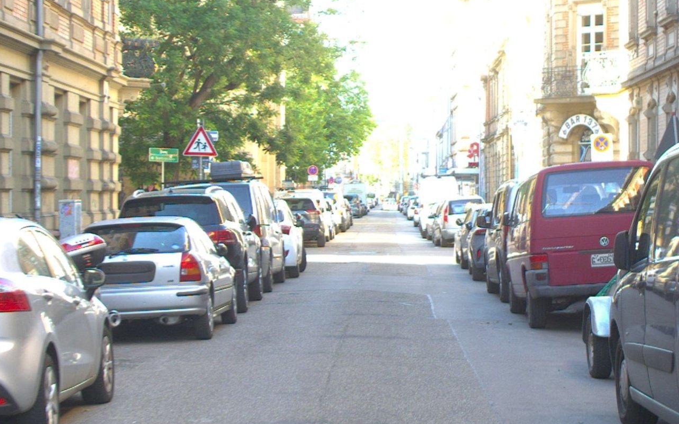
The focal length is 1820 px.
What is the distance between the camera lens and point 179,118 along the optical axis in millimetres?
56136

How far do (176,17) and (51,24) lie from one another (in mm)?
20540

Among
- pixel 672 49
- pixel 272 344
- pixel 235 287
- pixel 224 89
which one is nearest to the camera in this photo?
pixel 272 344

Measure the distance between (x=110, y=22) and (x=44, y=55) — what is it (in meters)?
6.40

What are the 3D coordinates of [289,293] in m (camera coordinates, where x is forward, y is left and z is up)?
(28.82, 0.80, -1.28)

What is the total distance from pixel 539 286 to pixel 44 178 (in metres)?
12.8

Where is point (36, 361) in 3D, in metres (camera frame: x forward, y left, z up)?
(10.74, 1.79, -0.88)

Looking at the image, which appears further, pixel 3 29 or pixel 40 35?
pixel 40 35

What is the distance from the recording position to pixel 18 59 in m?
30.5

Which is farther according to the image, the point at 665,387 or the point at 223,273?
the point at 223,273

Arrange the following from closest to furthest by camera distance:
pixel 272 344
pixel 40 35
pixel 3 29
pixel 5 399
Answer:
pixel 5 399, pixel 272 344, pixel 3 29, pixel 40 35

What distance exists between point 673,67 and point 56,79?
12.3 m

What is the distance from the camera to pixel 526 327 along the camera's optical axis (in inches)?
866

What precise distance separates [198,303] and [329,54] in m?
43.5

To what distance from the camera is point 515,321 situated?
907 inches

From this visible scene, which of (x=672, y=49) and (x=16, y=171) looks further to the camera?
(x=672, y=49)

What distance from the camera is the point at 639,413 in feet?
40.0

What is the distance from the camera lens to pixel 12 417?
10.8 m

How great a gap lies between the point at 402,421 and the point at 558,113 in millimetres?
53893

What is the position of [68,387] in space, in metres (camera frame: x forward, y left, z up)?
(11.43, 1.70, -1.10)

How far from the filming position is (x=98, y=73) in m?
37.5

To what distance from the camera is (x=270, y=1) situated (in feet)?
191

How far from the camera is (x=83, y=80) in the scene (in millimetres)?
35954
